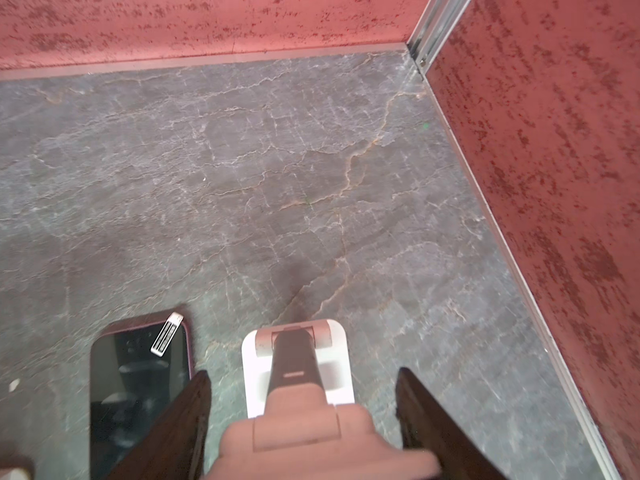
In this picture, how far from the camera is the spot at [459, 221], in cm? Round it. Maybe 31 centimeters.
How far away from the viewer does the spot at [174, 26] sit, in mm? Roughly 288 millimeters from the viewpoint.
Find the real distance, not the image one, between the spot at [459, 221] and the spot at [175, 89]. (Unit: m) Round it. That's roughly 0.34 meters.
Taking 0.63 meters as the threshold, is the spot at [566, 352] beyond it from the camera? no
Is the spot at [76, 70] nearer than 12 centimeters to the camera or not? no
